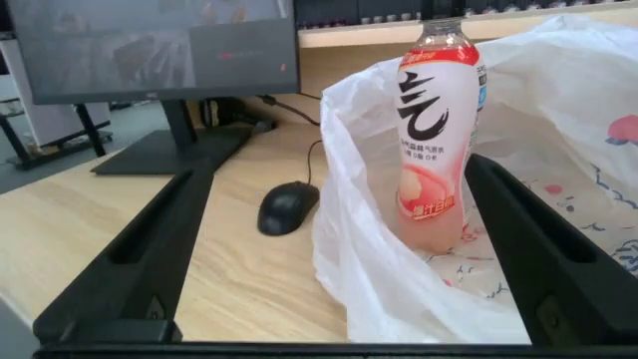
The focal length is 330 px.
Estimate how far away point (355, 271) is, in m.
0.223
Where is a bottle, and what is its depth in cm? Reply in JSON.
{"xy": [442, 93], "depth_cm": 23.2}
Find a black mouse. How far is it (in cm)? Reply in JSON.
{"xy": [291, 198], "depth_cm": 36.7}
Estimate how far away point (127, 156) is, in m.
0.596
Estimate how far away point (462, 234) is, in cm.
29.7
